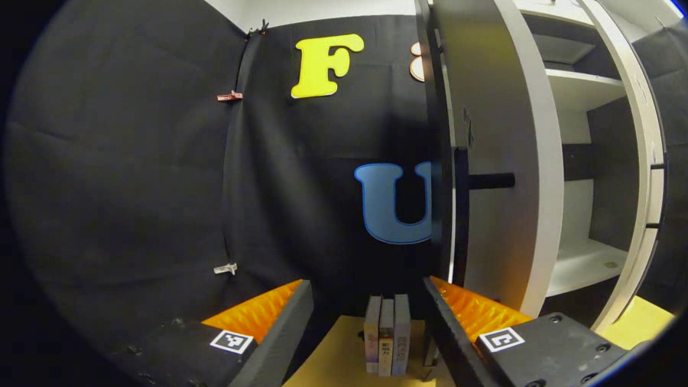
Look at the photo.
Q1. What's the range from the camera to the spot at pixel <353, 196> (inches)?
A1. The spot at pixel <353, 196> is at a depth of 35.1 in.

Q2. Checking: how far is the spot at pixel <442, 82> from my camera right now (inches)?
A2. The spot at pixel <442, 82> lies at roughly 12.9 in from the camera.

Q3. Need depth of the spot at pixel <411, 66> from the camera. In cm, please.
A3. The range from the camera to the spot at pixel <411, 66> is 80.7 cm.

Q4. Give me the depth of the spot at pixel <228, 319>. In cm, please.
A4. The estimated depth of the spot at pixel <228, 319> from the camera is 9.6 cm.

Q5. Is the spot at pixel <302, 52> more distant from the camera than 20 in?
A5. Yes

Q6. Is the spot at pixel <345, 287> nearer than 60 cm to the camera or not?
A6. No

